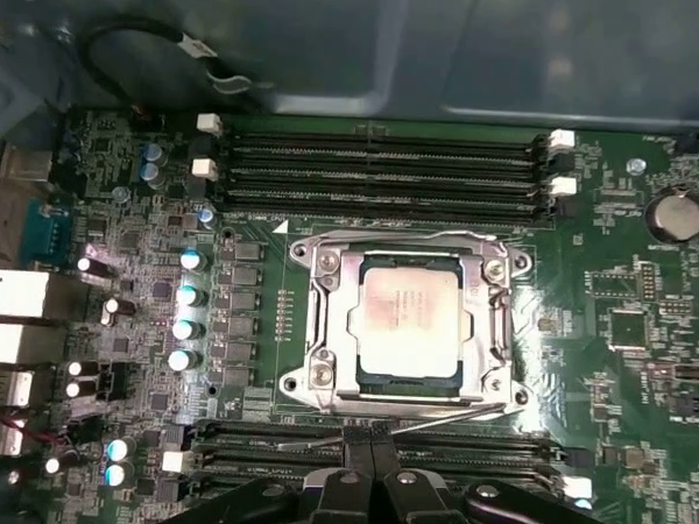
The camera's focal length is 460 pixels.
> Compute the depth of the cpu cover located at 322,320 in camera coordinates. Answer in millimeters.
Close to 188 mm.
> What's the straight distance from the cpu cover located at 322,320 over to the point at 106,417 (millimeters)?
Roughly 97 mm.
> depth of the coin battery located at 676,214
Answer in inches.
The camera is 7.8 in from the coin battery located at 676,214.
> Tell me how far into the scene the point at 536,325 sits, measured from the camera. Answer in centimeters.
That's 19.4 cm.
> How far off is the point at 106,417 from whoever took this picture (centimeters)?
It's about 18.5 cm away.
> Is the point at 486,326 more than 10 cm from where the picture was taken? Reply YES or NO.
YES
